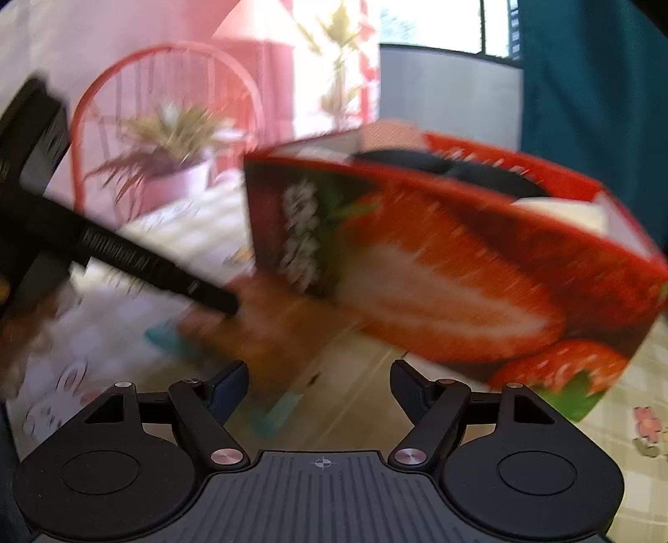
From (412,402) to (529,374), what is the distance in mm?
120

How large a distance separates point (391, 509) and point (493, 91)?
2.038 m

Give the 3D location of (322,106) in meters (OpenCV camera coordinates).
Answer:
(0.009, -0.488, 0.719)

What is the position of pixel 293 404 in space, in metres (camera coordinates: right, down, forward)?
(-0.015, 0.065, 0.173)

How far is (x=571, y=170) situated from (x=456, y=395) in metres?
0.422

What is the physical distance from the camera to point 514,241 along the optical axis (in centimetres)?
13.3

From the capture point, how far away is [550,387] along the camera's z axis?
156mm

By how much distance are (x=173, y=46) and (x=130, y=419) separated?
1.939ft

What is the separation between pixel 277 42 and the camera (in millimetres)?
523

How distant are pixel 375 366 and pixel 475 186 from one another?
0.165 meters

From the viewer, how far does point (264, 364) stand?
0.173 meters

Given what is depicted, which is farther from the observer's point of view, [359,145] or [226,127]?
[226,127]

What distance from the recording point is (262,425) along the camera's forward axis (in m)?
0.160

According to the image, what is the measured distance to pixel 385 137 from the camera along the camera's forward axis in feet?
0.991

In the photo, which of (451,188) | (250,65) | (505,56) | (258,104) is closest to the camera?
(451,188)

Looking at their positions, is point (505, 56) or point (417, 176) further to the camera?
point (505, 56)

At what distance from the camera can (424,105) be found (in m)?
1.568

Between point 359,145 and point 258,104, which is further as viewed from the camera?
point 258,104

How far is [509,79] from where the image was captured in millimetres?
1247

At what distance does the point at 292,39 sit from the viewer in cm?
54.7

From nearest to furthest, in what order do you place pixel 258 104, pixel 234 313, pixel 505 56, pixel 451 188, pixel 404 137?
pixel 451 188 < pixel 234 313 < pixel 404 137 < pixel 258 104 < pixel 505 56

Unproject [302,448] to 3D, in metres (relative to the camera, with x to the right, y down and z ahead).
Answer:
(-0.010, 0.091, 0.167)

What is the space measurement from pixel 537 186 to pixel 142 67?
58.0 cm
